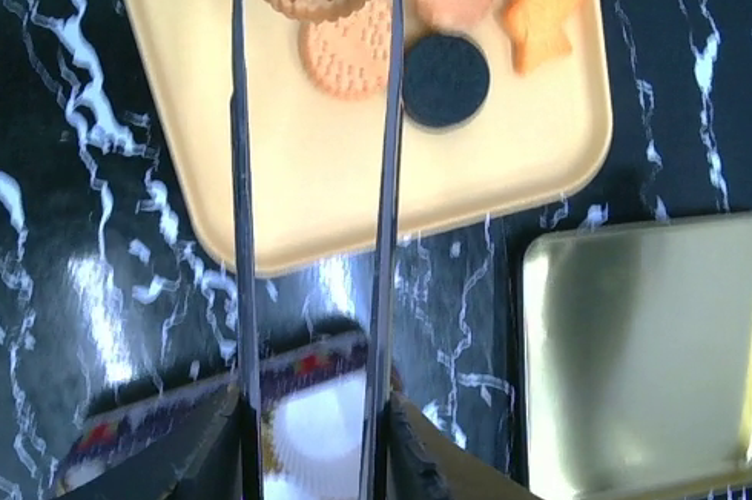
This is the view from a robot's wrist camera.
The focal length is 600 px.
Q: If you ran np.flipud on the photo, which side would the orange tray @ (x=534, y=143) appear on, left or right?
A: right
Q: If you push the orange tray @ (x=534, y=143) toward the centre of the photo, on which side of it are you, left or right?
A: right
